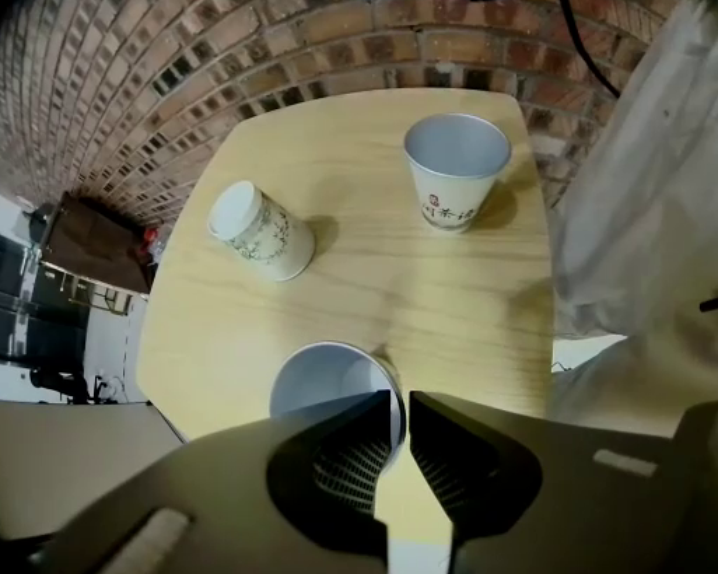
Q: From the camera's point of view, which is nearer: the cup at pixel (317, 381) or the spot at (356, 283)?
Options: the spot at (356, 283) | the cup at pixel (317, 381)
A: the cup at pixel (317, 381)
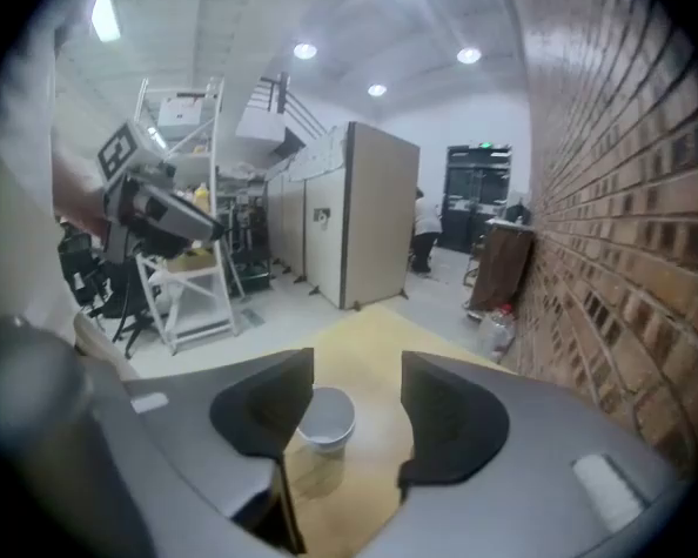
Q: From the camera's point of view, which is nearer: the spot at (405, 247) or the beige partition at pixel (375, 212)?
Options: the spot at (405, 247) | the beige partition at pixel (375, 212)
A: the beige partition at pixel (375, 212)
